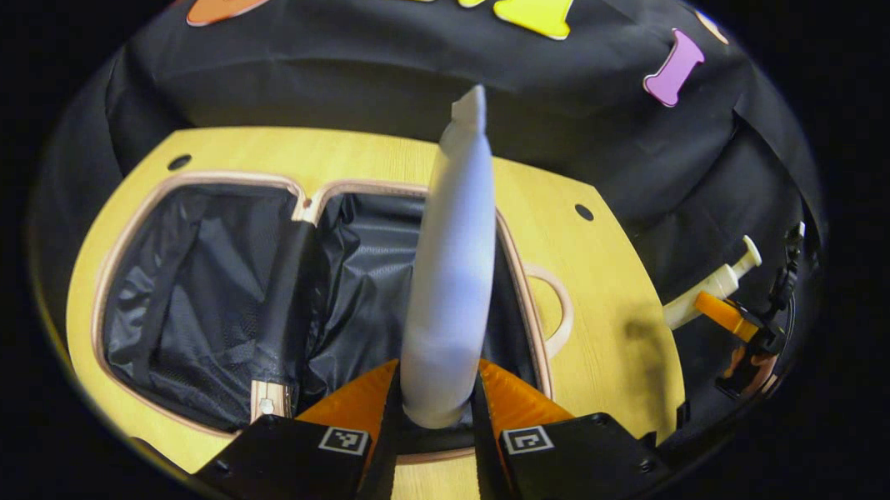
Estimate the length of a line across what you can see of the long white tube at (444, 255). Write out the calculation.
Physical size ~ 2.9 cm
Edge pixels: (415, 251), (493, 263)
Apparent size = sqrt((493 - 415)**2 + (263 - 251)**2) = 79 px
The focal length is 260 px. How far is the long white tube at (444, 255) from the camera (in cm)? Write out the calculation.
Depth = focal length * physical size / apparent size = 260 * 2.9 / 79 = 9.5 cm
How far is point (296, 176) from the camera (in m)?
0.359
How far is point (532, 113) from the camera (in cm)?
43.4
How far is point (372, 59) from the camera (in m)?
0.314
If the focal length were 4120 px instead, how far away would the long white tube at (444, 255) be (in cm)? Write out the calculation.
Depth = focal length * physical size / apparent size = 4120 * 2.9 / 79 = 151.2 cm
